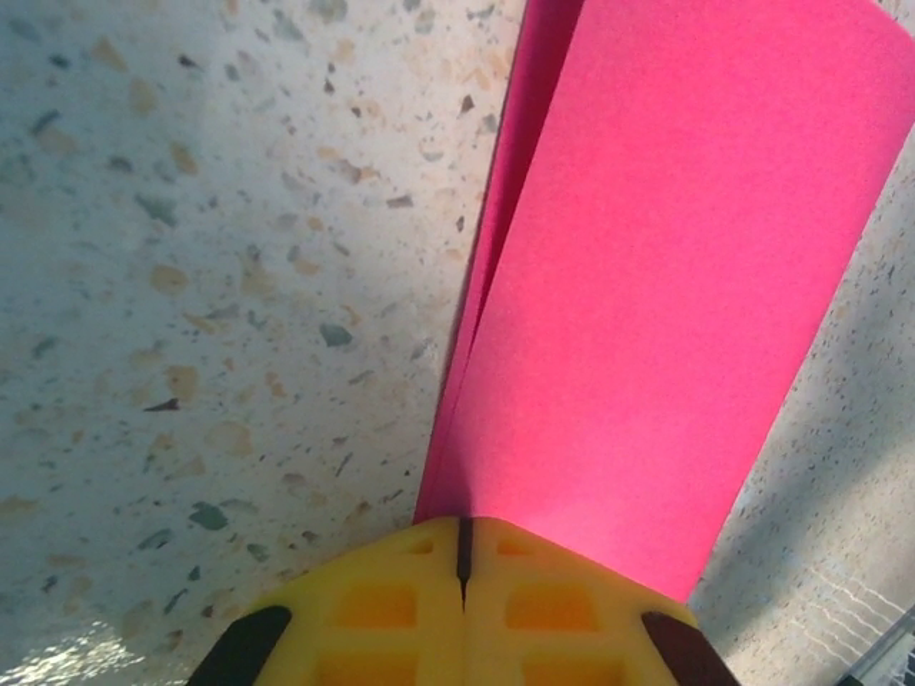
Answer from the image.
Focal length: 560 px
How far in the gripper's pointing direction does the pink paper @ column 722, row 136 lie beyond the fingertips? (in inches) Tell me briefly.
1.4 inches.

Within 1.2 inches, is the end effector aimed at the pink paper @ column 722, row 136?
no

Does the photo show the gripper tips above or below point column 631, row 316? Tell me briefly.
In the photo, the gripper tips are below point column 631, row 316.

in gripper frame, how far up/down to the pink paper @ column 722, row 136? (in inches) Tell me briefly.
Move the gripper 2.4 inches up.

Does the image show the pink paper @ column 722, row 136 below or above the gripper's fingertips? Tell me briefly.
The pink paper @ column 722, row 136 appears above the gripper's fingertips in the image.

